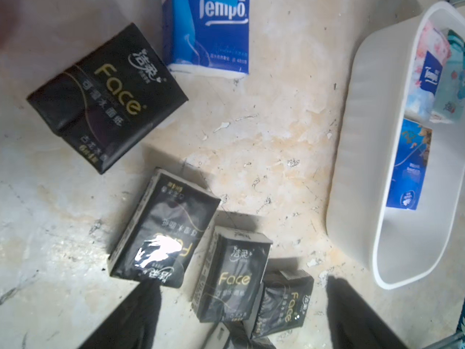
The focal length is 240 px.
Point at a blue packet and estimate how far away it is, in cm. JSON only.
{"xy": [416, 136], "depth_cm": 22.0}
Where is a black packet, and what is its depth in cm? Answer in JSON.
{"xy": [106, 101], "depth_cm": 12.5}
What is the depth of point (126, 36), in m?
0.13
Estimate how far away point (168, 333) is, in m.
0.19
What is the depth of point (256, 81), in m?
0.20
